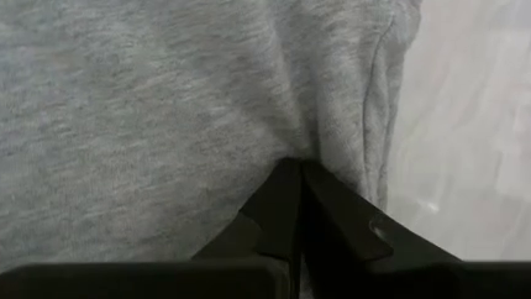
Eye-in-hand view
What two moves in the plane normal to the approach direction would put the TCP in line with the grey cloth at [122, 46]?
left by 1.7 inches and up by 1.5 inches
